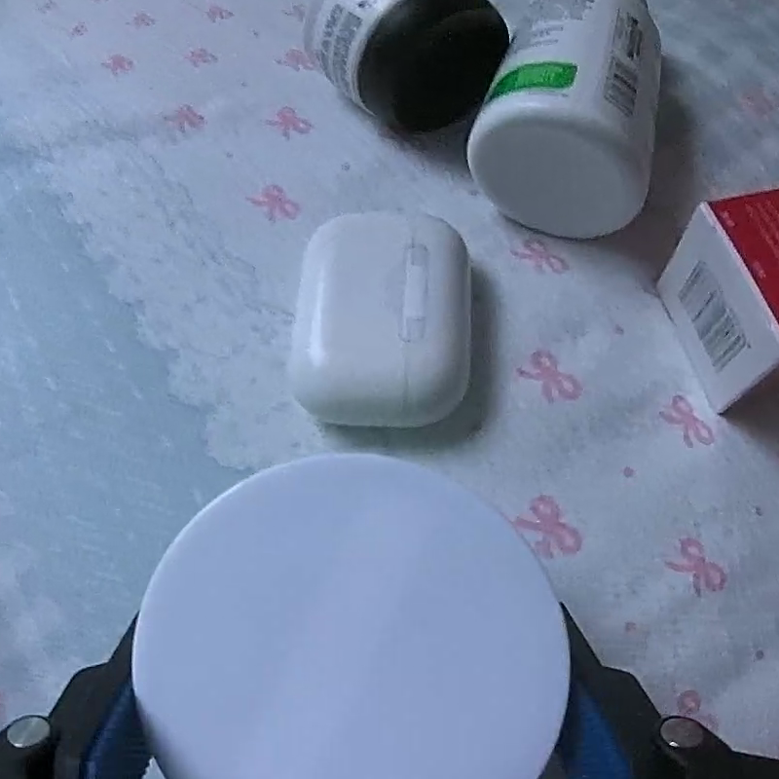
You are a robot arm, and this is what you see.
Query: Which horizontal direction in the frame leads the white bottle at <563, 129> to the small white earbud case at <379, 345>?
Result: left
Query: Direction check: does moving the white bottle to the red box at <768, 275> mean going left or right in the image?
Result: right
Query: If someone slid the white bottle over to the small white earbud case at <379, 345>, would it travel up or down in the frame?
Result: down
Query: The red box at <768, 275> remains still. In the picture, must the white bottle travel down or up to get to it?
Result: down
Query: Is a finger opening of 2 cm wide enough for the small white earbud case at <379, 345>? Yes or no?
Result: No
